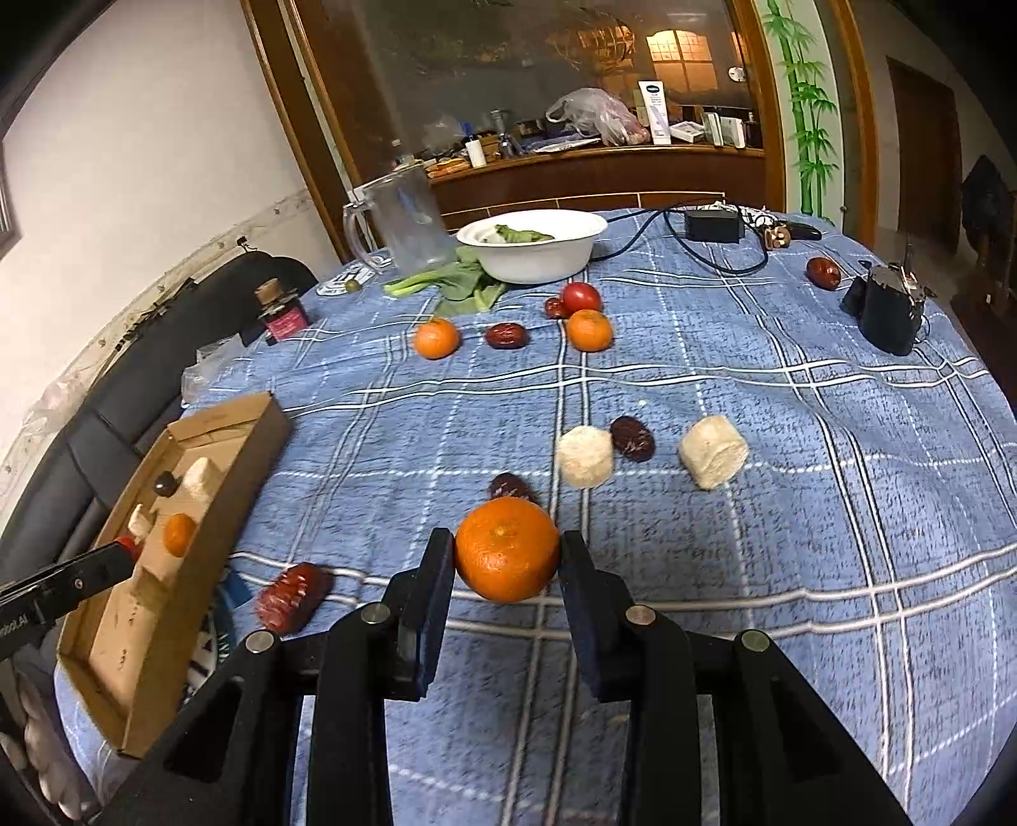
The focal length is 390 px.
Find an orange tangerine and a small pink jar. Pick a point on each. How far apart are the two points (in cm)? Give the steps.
Orange tangerine: at (507, 548), depth ≈ 10.6 cm
Small pink jar: at (283, 315), depth ≈ 43.3 cm
Difference in the image plane ≈ 34.4 cm
Depth difference = 43.3 - 10.6 = 32.7 cm
Distance = √(difference in the image plane² + depth difference²) = √(34.4² + 32.7²) = 47.5 cm
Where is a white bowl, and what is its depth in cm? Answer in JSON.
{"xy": [541, 251], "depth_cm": 31.7}
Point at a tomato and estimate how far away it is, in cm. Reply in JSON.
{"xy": [582, 296], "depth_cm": 28.9}
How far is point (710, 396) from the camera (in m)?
0.207
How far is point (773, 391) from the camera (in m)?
0.194
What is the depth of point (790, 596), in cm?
11.8
